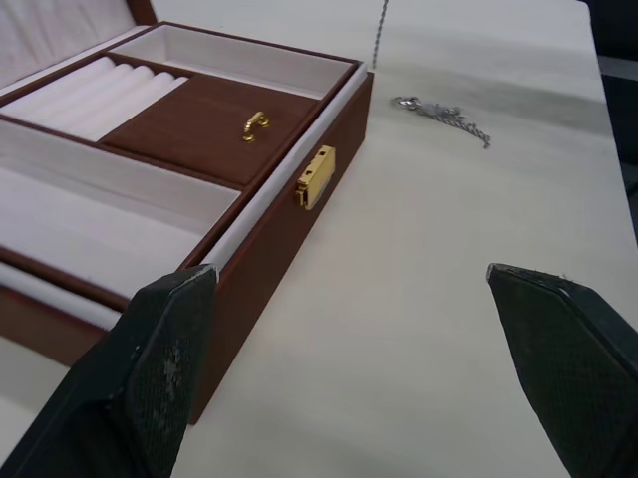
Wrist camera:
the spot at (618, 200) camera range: 0.25 meters
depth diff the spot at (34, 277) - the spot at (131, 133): -0.06 meters
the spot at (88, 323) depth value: 0.12 meters
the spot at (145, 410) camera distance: 0.06 meters
